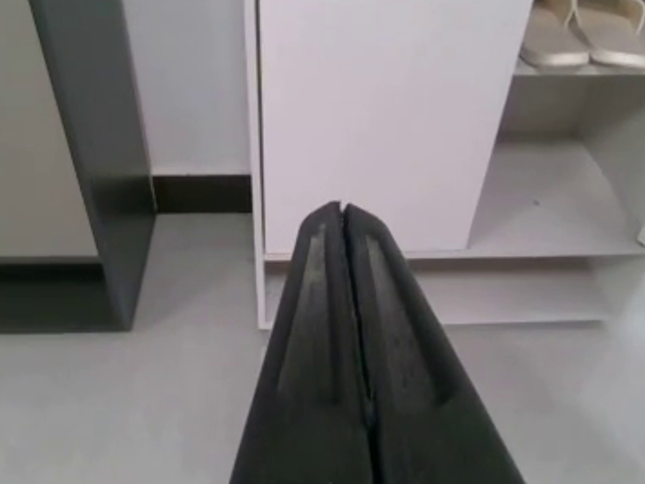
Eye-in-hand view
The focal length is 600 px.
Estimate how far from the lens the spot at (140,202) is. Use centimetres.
It's about 95.2 centimetres away.
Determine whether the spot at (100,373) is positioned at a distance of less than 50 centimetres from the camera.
no
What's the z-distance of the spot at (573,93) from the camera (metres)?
0.996 metres.
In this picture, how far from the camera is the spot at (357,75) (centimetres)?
Maybe 63.7 centimetres.
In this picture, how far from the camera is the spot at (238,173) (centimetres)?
Maybe 106.4 centimetres.
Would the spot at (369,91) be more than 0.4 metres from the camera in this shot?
yes
